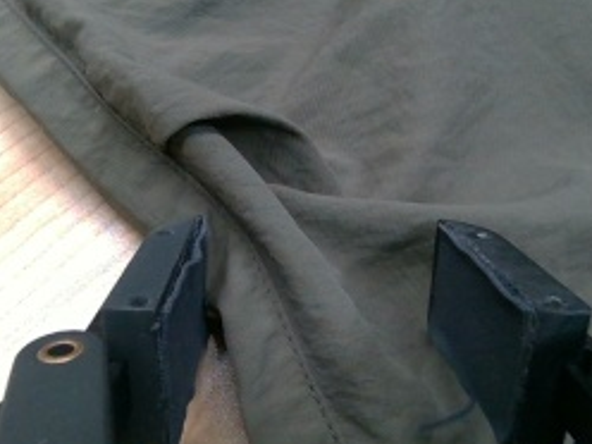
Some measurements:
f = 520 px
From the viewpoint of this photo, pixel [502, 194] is 11.9 centimeters away.
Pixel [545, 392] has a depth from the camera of 6.8 centimeters.
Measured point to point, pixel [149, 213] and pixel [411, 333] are 5.5 centimeters apart.
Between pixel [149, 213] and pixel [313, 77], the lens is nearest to pixel [149, 213].
